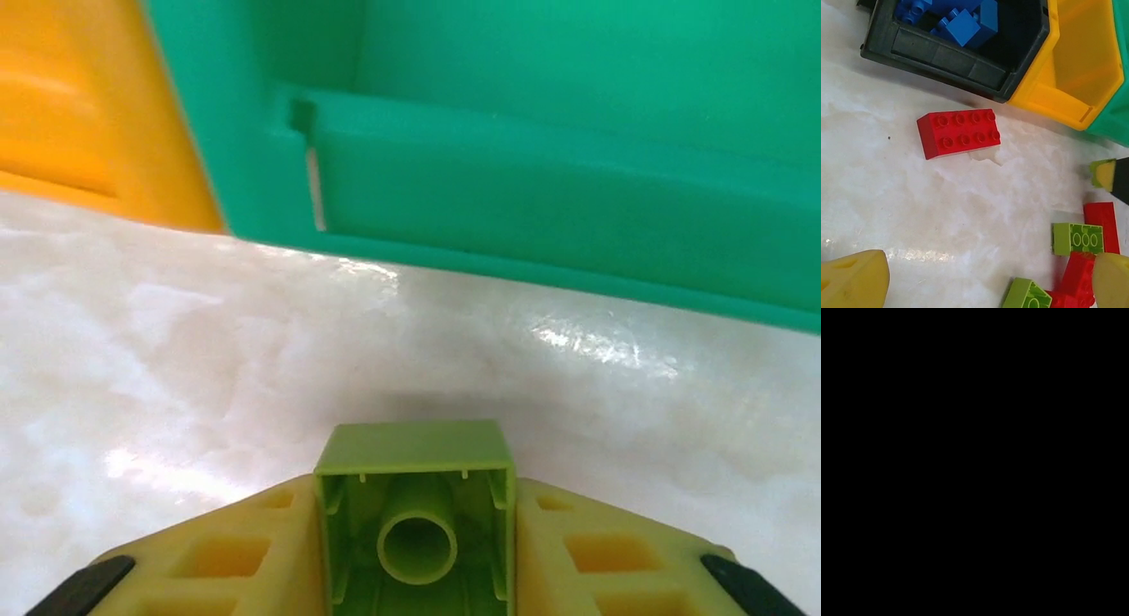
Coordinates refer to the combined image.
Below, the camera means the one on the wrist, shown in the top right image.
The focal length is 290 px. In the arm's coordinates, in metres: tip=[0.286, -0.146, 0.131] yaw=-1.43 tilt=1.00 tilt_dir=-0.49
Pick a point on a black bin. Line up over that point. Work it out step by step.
Black bin: pixel (949, 56)
Spot straight below the gripper: (861, 255)
Error right in the image ≈ 0.026 m
Error up in the image ≈ 0.134 m
Image right, in the arm's axes = (cos(yaw), sin(yaw)) = (cos(-1.43), sin(-1.43)) = (0.140, -0.990)
Image up, in the arm's axes = (-sin(yaw), cos(yaw)) = (0.990, 0.140)
Move = error right × image right + error up × image up = 0.026 × (0.140, -0.990) + 0.134 × (0.990, 0.140) = (0.136, -0.007) m
Goal = tip + move = (0.286, -0.146) + (0.136, -0.007) = (0.422, -0.153) m
Length of the move = √(0.136² + (-0.007)²) = 0.136 m
Lined up before the move (within 0.02 m)? 0.136 ≥ 0.02, so no
